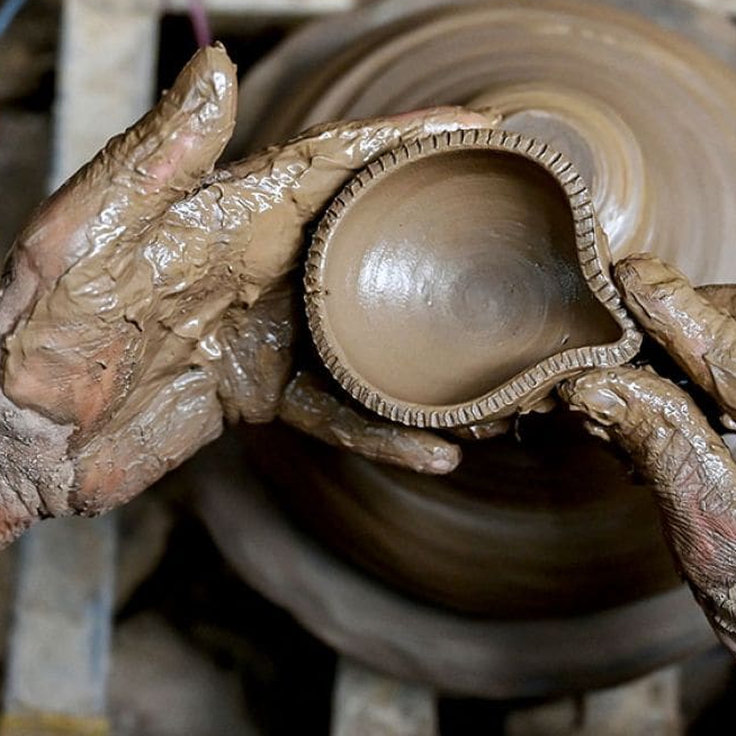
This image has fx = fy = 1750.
What is the depth value of the surface at <647, 547>?
A. 44.9 centimeters
B. 66.2 centimeters
B
Could you estimate how far the clay lamp is from the camera?
A. 54.5 centimeters
B. 104.7 centimeters
A
How long would a straight line from the clay lamp @ <463, 280> to the wooden plank @ <379, 705> be?
A. 26.5 centimeters
B. 12.8 centimeters
C. 6.2 centimeters
A
How far into the scene is the wooden plank @ <379, 705>, counting from the camera?
A. 129.2 centimeters
B. 74.3 centimeters
C. 42.8 centimeters
B
Camera-wise, the surface at <389, 382> or the surface at <88, 592>, which is closer?
A. the surface at <88, 592>
B. the surface at <389, 382>
B
